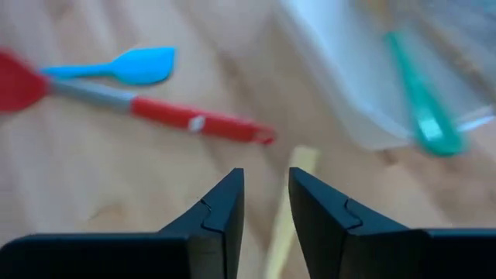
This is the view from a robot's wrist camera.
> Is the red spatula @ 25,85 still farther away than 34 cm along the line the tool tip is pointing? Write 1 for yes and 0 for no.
0
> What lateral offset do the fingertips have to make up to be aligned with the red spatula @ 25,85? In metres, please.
left: 0.237
